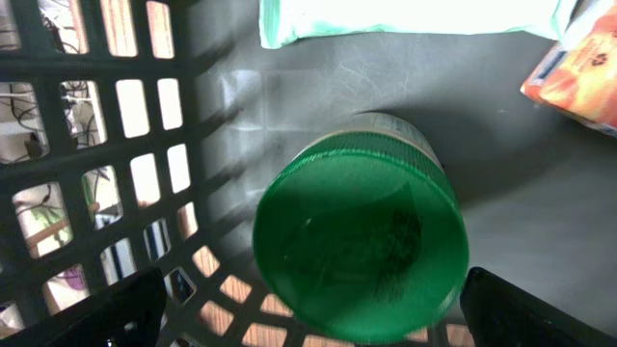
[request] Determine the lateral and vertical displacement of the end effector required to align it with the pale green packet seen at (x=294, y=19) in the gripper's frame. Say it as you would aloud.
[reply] left: one centimetre, up: seven centimetres
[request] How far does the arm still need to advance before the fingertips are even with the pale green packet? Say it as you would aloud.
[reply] nine centimetres
